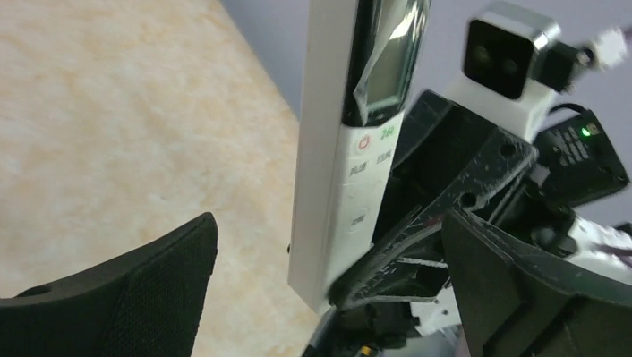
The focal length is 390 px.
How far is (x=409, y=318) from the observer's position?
552 mm

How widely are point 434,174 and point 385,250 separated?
0.06m

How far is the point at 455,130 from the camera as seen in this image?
0.21 metres

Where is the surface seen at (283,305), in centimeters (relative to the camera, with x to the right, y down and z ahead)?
(-4.9, 19.2, 59.5)

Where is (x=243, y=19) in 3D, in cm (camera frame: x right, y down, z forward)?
(-15.9, -34.8, 84.2)

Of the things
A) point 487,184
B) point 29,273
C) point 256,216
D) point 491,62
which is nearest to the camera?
point 487,184

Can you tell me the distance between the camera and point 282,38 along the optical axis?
2.708 ft

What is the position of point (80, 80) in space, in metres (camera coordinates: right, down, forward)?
(-0.296, -0.123, 0.494)

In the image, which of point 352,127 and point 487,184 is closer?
point 352,127

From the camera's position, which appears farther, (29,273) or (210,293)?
(210,293)

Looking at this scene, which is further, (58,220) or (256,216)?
(256,216)

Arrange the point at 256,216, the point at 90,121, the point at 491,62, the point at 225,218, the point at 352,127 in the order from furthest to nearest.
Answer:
the point at 256,216 > the point at 225,218 > the point at 90,121 > the point at 491,62 > the point at 352,127

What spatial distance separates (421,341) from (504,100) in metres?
0.74

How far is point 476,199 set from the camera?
187mm

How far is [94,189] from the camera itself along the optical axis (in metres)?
0.46

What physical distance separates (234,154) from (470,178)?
500mm

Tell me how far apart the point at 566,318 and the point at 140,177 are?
0.51 meters

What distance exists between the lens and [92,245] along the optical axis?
431mm

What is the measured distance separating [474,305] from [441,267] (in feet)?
0.30

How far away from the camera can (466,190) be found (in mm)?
188

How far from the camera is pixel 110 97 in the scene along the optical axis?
516 mm

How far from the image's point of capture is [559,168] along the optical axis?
0.814ft

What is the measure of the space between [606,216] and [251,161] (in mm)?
665
